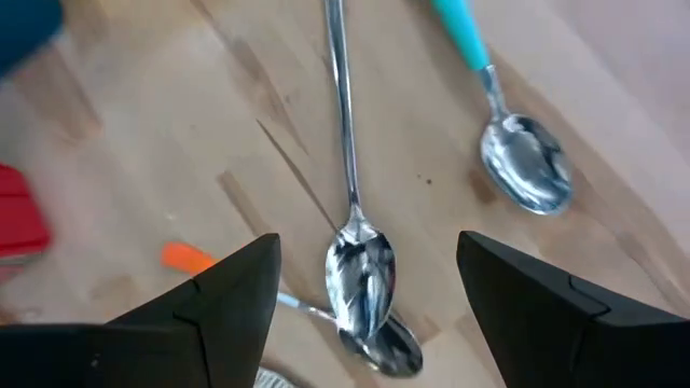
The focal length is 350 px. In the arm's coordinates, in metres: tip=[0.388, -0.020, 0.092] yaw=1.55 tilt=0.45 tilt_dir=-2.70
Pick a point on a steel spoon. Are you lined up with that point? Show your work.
Steel spoon: pixel (361, 268)
Where the gripper would land: (397, 229)
Offset right in the picture ~ -0.019 m
Offset up in the picture ~ -0.021 m
Picture right, in the arm's axes = (cos(yaw), sin(yaw)) = (cos(1.55), sin(1.55)) = (0.021, 1.000)
Picture up, in the arm's axes = (-sin(yaw), cos(yaw)) = (-1.000, 0.021)
Move = offset right * picture right + offset up * picture up = -0.019 * (0.021, 1.000) + (-0.021) * (-1.000, 0.021) = (0.021, -0.019) m
Target = tip + move = (0.388, -0.020) + (0.021, -0.019) = (0.409, -0.039) m
Length of the move = sqrt(0.021**2 + (-0.019)**2) = 0.028 m
Lined up (within 0.02 m)? 0.028 >= 0.02, so no
